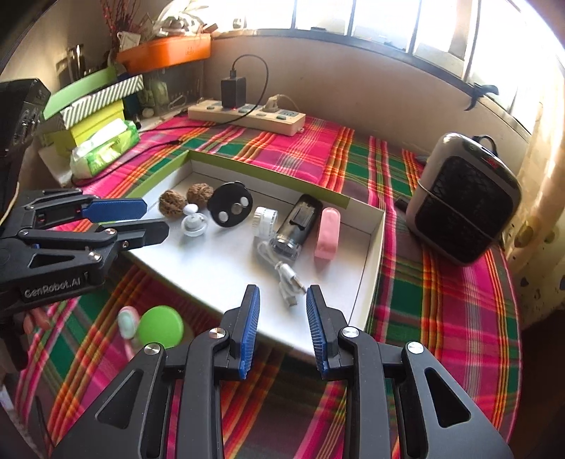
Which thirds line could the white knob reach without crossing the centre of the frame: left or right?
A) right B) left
B
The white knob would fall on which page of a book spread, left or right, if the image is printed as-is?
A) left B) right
A
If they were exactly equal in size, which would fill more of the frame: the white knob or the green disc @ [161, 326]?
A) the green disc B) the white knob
A
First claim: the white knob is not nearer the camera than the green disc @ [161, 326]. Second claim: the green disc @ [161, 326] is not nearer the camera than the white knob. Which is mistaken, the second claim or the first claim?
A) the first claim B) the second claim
B
